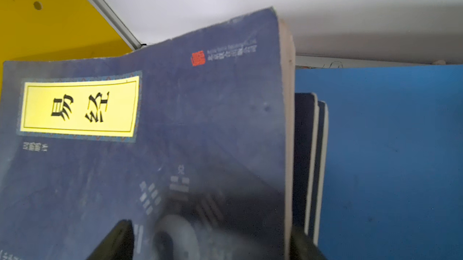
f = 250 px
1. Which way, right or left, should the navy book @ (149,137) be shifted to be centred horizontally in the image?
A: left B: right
B
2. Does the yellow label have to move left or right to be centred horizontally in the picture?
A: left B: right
B
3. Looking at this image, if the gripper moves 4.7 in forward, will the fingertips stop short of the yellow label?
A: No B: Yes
A
